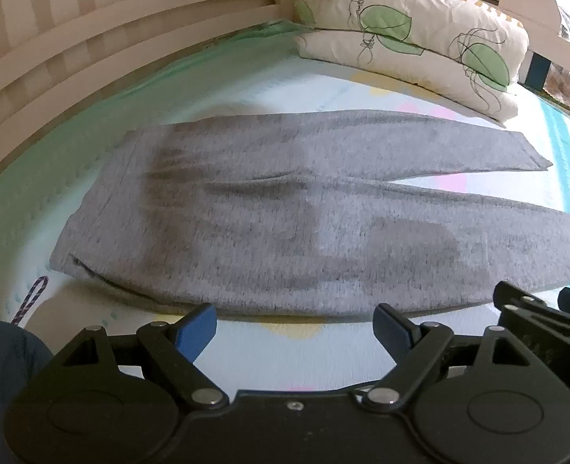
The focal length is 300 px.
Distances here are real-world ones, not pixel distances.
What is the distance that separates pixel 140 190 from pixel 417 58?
675 mm

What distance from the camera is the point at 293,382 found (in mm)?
240

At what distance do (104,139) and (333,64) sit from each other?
627mm

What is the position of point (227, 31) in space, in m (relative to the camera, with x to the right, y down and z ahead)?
(-0.207, -0.691, 0.852)

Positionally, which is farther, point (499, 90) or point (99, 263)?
point (499, 90)

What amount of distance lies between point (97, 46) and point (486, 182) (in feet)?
3.062

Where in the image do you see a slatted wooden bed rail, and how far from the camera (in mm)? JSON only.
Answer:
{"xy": [93, 53], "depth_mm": 556}

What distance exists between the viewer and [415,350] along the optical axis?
7.7cm

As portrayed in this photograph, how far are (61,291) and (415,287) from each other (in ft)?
1.413

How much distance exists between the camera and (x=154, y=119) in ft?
1.809

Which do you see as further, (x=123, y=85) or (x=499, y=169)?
(x=123, y=85)

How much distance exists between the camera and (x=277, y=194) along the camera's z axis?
0.376m

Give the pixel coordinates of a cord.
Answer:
(29, 302)

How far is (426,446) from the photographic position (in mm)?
41

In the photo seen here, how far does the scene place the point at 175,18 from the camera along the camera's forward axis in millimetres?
698

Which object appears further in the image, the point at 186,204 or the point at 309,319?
the point at 186,204

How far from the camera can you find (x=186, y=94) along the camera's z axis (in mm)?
624

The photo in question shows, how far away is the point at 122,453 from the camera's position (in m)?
0.038

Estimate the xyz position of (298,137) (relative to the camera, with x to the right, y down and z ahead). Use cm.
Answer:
(2.1, -15.3, 47.0)
